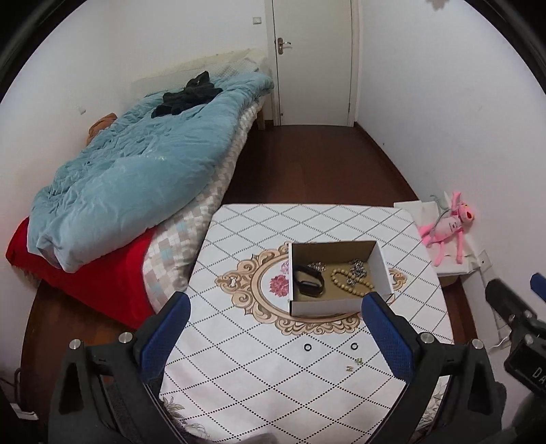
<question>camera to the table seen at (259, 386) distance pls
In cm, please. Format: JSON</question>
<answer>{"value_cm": 28}</answer>
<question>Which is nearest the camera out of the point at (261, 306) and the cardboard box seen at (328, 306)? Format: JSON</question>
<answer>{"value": "cardboard box seen at (328, 306)"}</answer>
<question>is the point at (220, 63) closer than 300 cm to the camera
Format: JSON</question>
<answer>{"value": true}</answer>
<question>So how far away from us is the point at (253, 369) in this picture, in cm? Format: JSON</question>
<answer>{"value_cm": 30}</answer>
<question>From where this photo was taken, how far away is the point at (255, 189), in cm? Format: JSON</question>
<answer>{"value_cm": 135}</answer>
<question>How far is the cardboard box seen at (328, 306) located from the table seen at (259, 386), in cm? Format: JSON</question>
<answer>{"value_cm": 18}</answer>
